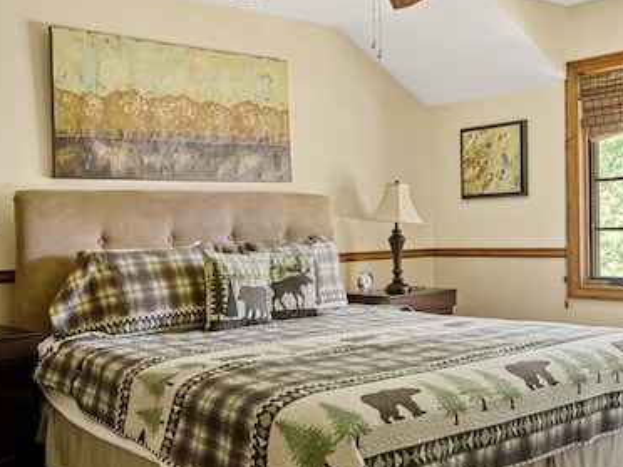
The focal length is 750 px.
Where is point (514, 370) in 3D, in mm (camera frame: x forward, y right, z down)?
(2610, 690, 467)

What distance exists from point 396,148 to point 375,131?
23cm

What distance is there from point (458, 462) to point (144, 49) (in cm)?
287

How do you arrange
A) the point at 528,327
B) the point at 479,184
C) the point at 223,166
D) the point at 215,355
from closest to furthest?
1. the point at 215,355
2. the point at 528,327
3. the point at 223,166
4. the point at 479,184

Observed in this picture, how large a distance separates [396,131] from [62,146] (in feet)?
8.40

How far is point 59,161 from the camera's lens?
381 cm

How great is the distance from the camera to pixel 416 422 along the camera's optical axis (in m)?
2.19

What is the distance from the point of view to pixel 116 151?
13.2 ft

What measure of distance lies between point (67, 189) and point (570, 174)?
307 centimetres

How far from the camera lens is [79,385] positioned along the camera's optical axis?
295 cm

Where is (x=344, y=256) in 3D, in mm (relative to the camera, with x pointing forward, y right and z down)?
(5172, 221, 161)

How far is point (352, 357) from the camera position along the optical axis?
2.73m

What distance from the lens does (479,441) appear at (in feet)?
7.74

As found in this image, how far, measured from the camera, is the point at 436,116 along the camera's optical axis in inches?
222

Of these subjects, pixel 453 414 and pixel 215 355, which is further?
pixel 215 355

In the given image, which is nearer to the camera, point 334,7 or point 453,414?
point 453,414

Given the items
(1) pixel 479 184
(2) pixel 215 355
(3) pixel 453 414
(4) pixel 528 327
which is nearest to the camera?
(3) pixel 453 414

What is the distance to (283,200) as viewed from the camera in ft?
15.1

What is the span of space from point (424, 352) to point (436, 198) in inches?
117

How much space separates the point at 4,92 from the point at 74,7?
0.62m

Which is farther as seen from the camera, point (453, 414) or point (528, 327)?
point (528, 327)

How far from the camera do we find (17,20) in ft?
12.2

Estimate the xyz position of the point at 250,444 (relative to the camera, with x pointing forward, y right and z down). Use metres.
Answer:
(2.14, -0.18, 0.60)
